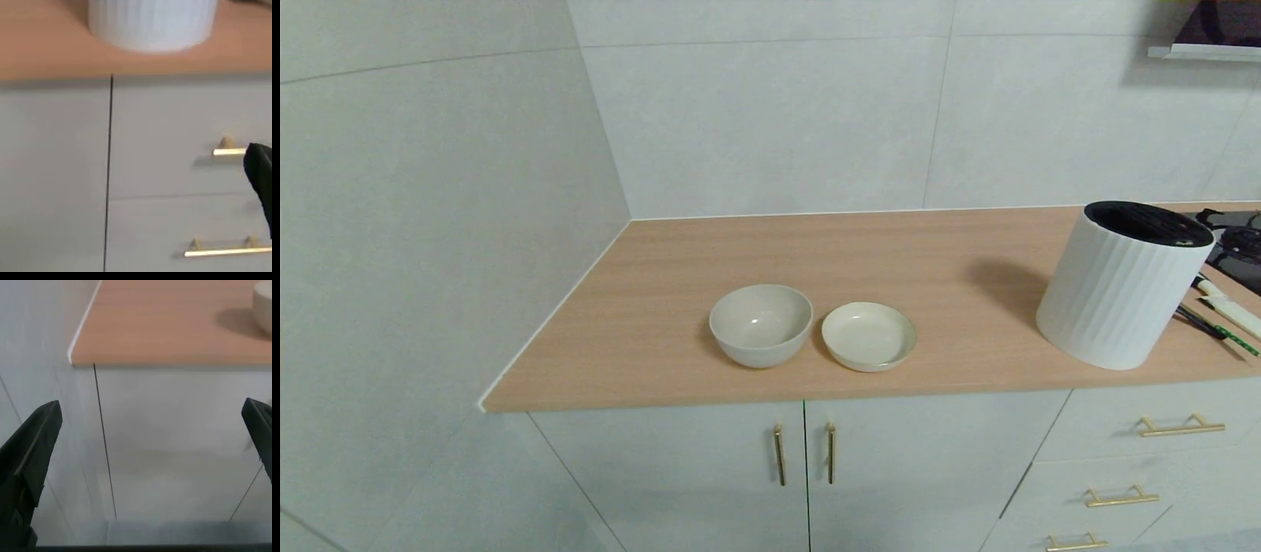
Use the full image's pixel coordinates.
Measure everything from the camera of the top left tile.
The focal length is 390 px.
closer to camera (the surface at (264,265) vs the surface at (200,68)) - The surface at (200,68).
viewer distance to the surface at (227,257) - 63.6 centimetres.
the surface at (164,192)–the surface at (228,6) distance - 23.3 centimetres.
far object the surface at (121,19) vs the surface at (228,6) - The surface at (228,6).
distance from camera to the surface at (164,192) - 51.1 centimetres.
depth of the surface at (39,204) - 49.4 centimetres.
